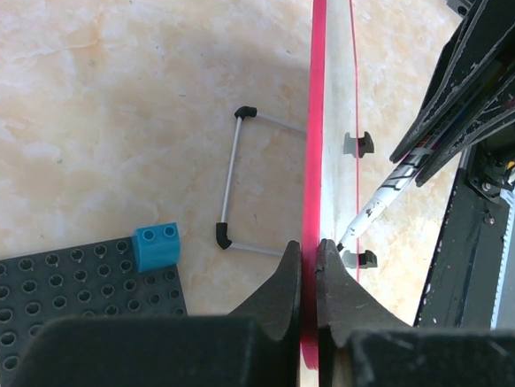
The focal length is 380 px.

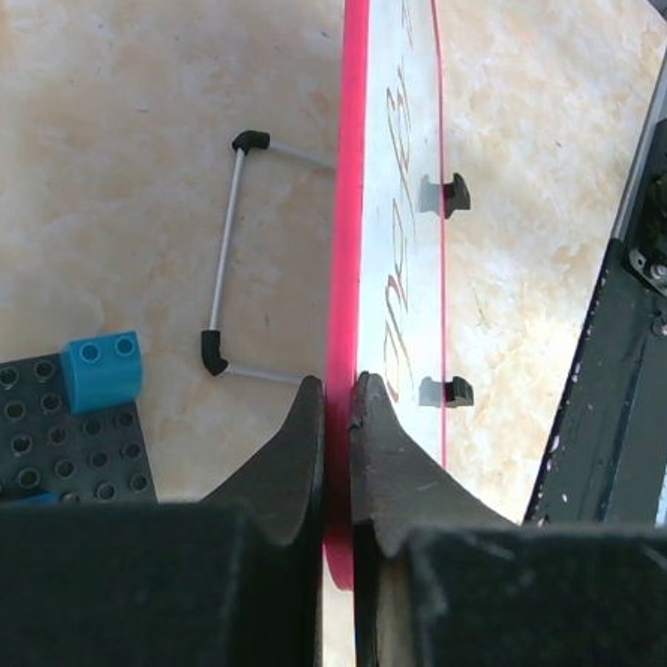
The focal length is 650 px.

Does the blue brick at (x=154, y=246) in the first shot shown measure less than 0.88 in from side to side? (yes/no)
no
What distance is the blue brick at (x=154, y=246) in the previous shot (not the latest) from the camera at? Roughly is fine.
12 in
